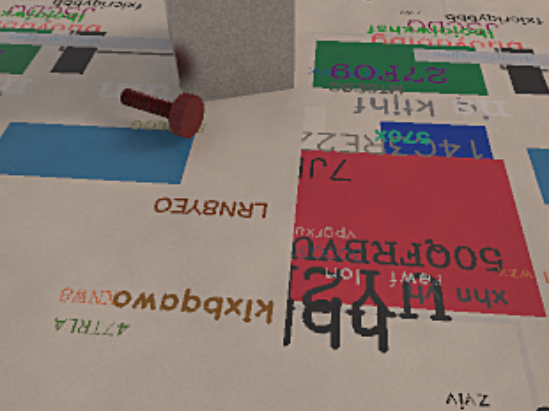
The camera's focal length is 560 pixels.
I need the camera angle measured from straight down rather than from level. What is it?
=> 43 deg
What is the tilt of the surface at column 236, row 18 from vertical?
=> 0 deg
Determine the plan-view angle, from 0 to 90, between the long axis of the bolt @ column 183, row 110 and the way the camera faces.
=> 63 deg
